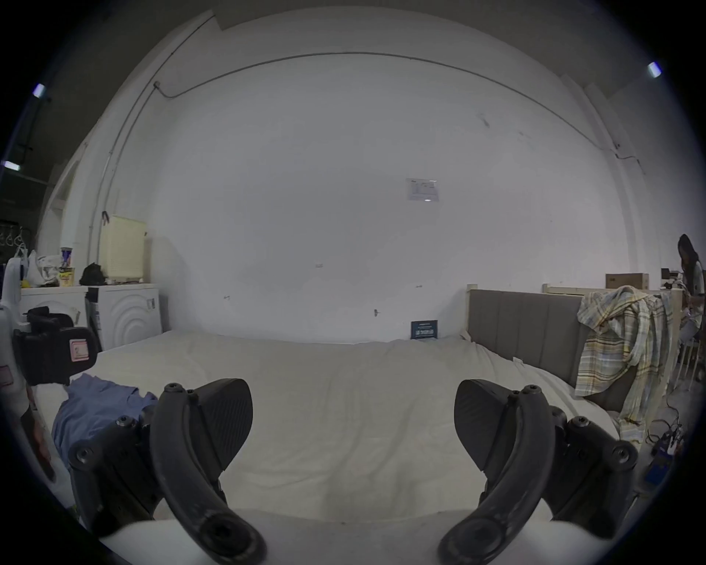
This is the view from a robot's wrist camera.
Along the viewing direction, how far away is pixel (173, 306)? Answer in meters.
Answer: 1.227 m
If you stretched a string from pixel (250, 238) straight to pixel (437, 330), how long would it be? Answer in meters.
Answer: 1.331 m
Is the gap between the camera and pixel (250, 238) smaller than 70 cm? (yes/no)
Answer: No
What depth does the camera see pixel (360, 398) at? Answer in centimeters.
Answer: 56.8 cm
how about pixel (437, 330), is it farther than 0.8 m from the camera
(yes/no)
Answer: Yes
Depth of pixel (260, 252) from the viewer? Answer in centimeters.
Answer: 123.2 cm
